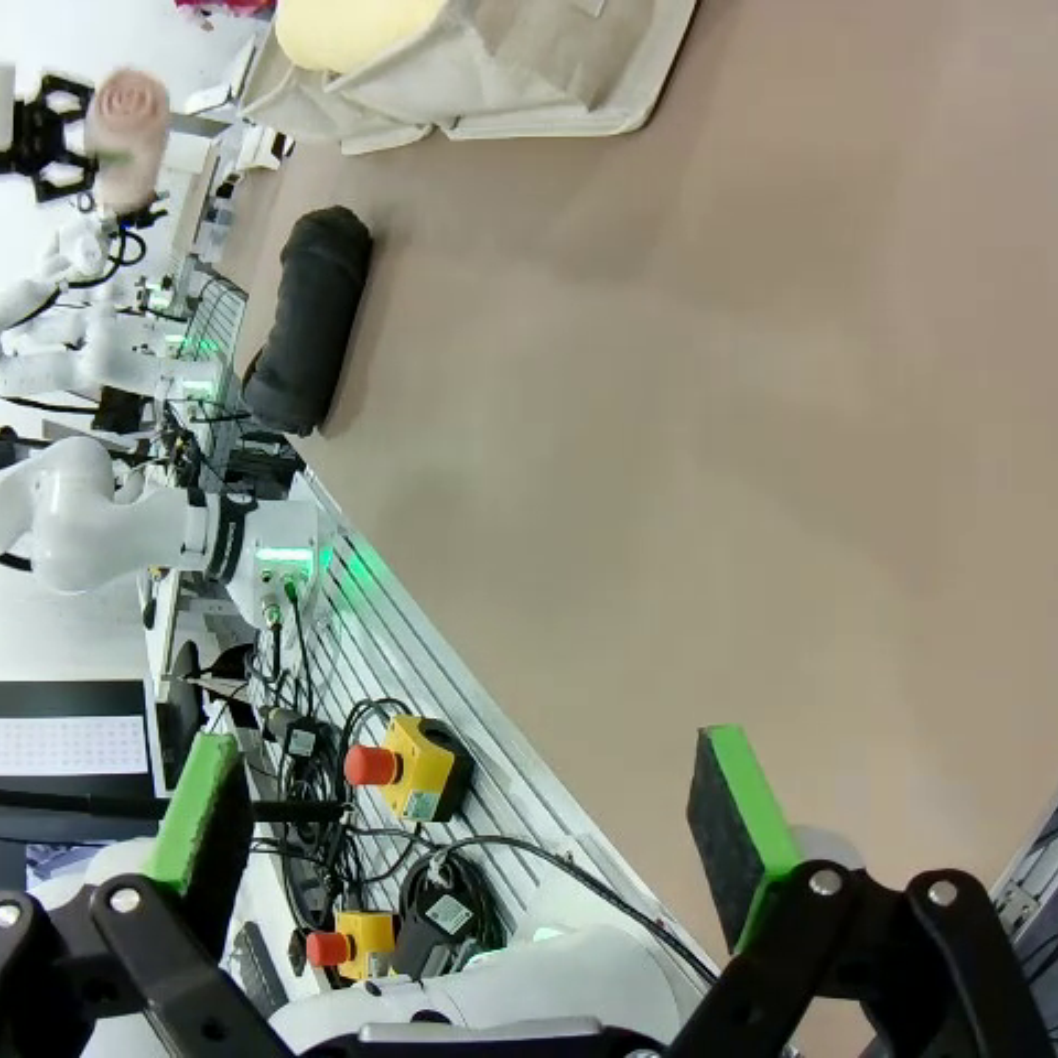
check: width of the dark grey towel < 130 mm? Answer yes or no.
Yes
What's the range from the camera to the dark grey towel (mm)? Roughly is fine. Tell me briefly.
The camera sees the dark grey towel at a depth of 678 mm.
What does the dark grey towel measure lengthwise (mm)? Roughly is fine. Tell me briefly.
Measured end to end, the dark grey towel is approximately 217 mm.
